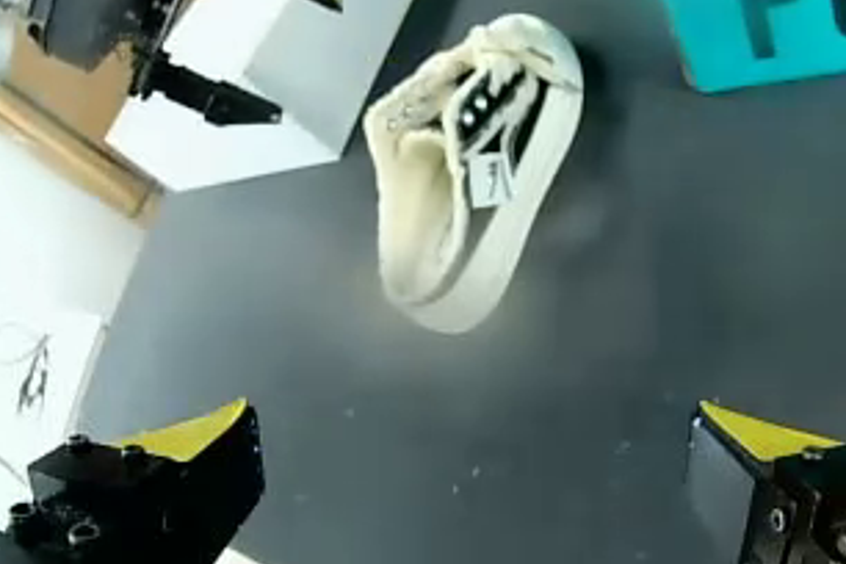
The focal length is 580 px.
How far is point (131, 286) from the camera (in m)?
0.729
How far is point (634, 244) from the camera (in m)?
0.355
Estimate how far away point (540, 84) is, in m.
0.419
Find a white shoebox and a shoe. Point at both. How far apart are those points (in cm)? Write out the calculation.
White shoebox: at (313, 59), depth ≈ 56.1 cm
Shoe: at (471, 136), depth ≈ 37.8 cm
Gap across the image ≈ 19.2 cm
Depth gap = 56.1 − 37.8 = 18.3 cm
Straight-line distance = √(gap across the image² + depth gap²) = √(19.2² + 18.3²) = 26.5 cm
